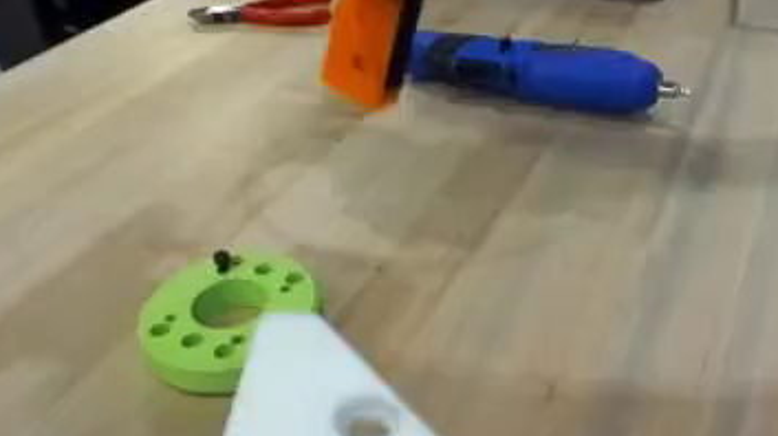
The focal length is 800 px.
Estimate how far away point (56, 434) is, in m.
0.362
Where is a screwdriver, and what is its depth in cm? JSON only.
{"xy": [560, 75], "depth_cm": 57.7}
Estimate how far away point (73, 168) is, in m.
0.543
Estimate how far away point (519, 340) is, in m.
0.408
